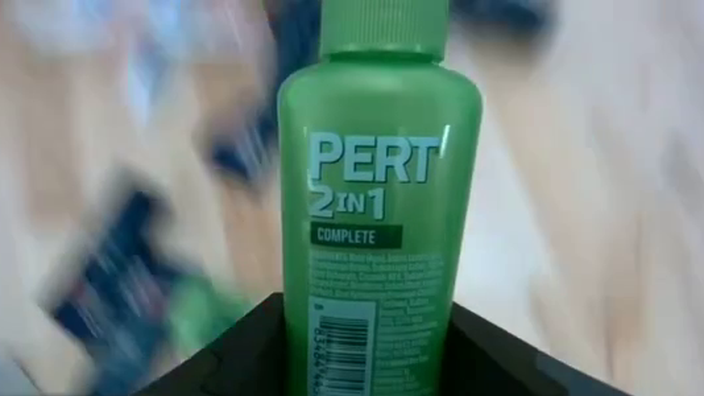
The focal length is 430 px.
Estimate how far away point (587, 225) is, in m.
0.238
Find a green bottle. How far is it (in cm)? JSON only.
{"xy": [377, 226], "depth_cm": 7.6}
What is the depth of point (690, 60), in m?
0.251
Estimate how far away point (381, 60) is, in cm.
7.5
